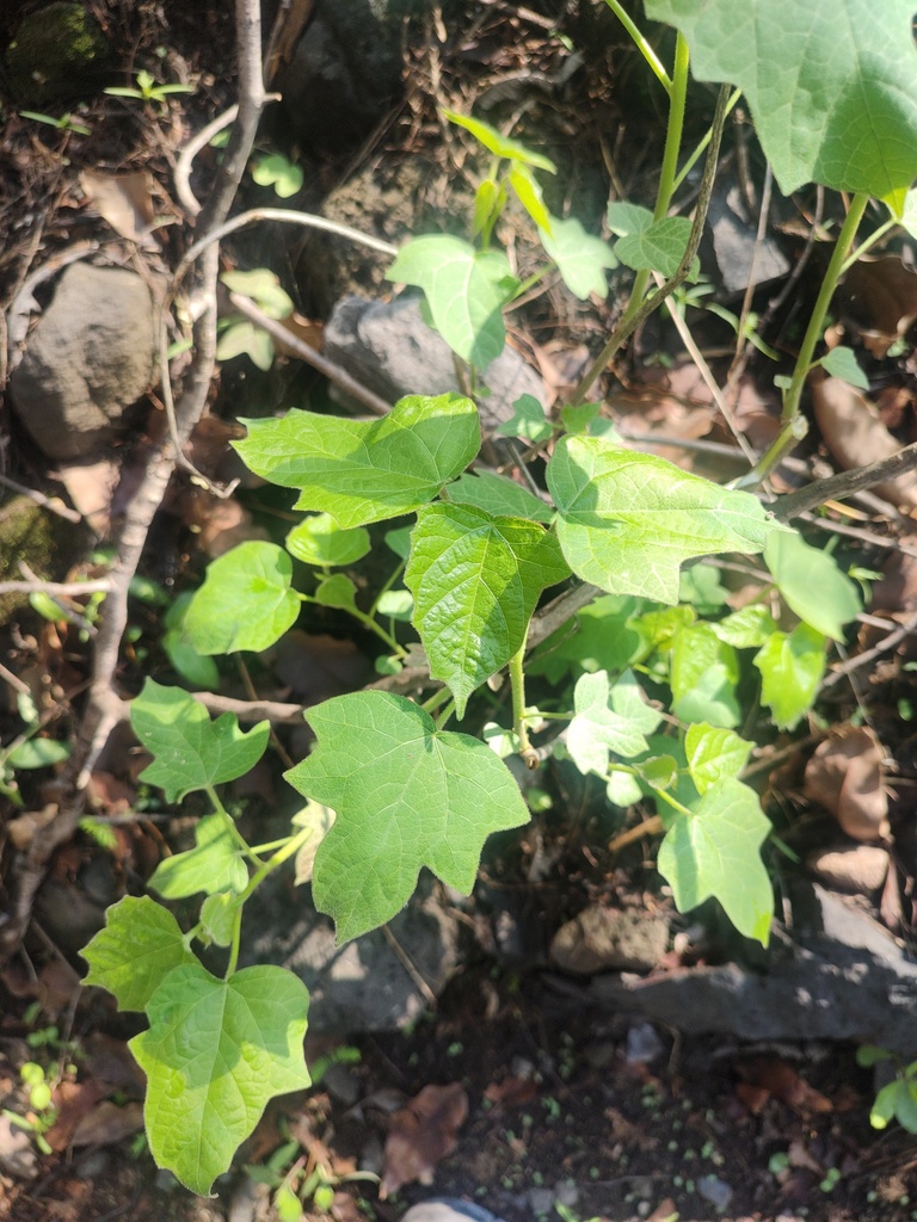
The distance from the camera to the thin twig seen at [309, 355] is 20.6 in.
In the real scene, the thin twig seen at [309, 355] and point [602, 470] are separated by 10.0 in, point to point.
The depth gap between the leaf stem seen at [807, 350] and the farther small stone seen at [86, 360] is 5.0 in.
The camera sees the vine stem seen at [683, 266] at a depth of 13.8 in.
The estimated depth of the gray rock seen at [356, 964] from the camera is 22.1 in.
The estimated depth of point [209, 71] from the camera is 22.1 in.
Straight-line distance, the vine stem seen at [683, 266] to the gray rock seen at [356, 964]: 16.0 in.
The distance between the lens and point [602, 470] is 12.5 in.
